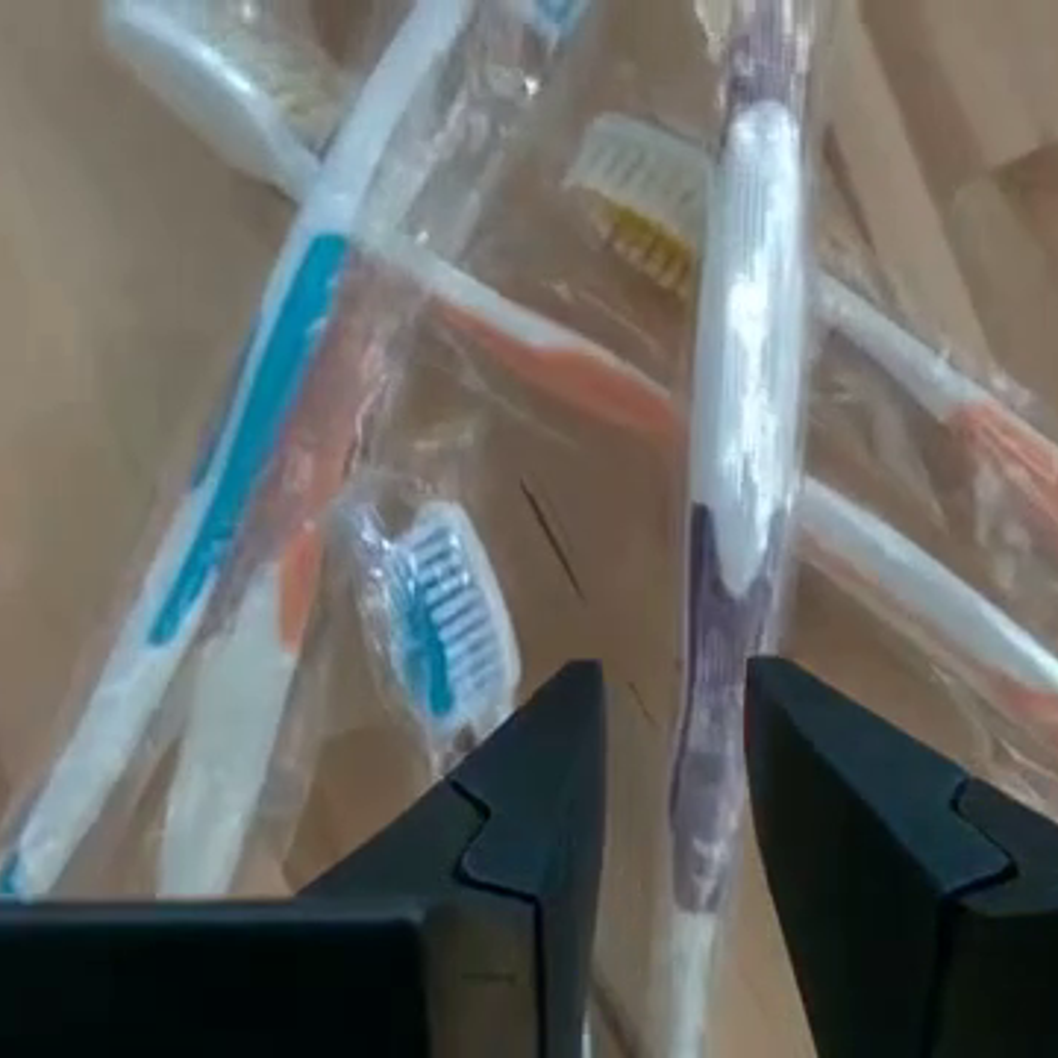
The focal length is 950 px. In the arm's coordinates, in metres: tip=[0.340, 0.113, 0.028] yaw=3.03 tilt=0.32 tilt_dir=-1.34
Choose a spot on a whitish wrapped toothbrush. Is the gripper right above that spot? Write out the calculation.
Whitish wrapped toothbrush: pixel (742, 442)
Where the gripper would land: (691, 659)
Error right in the image ≈ 0.006 m
Error up in the image ≈ 0.028 m
Image right, in the arm's axes = (cos(yaw), sin(yaw)) = (cos(3.03), sin(3.03)) = (-0.994, 0.111)
Image up, in the arm's axes = (-sin(yaw), cos(yaw)) = (-0.111, -0.994)
Move = error right × image right + error up × image up = 0.006 × (-0.994, 0.111) + 0.028 × (-0.111, -0.994) = (-0.009, -0.027) m
Goal = tip + move = (0.340, 0.113) + (-0.009, -0.027) = (0.331, 0.086) m
Length of the move = √((-0.009)² + (-0.027)²) = 0.028 m
Lined up (within 0.02 m)? 0.028 ≥ 0.02, so no
